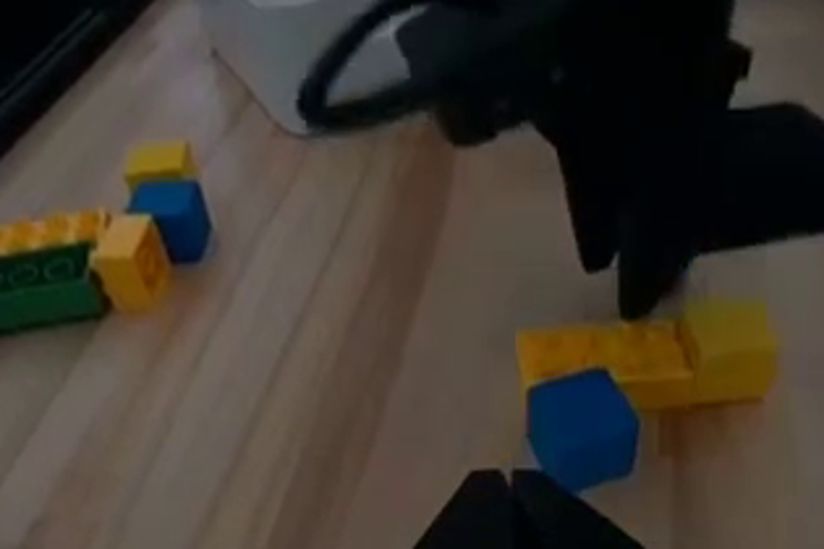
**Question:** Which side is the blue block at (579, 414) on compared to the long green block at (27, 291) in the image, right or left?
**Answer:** Right

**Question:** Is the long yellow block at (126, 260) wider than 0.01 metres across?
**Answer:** Yes

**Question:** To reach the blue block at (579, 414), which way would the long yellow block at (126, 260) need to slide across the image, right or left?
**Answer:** Right

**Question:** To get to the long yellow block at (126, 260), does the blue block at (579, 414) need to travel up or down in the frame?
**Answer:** Up

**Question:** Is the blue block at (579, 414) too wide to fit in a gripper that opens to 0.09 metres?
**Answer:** No

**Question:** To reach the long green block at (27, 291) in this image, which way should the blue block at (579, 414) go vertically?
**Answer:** Up

